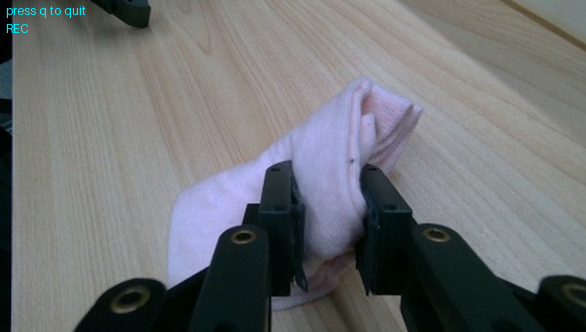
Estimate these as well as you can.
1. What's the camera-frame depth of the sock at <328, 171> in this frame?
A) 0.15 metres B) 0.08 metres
B
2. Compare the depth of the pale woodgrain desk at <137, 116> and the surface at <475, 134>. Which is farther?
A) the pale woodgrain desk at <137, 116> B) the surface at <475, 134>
A
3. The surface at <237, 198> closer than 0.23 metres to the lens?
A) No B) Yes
B
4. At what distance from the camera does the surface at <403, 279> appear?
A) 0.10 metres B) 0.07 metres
B
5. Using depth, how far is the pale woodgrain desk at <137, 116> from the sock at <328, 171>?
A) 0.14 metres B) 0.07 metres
A
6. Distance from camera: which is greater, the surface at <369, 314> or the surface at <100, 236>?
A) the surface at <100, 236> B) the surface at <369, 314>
A
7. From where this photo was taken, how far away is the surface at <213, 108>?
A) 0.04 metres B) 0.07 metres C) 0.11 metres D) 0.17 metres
D
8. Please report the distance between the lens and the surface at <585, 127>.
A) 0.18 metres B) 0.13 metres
B
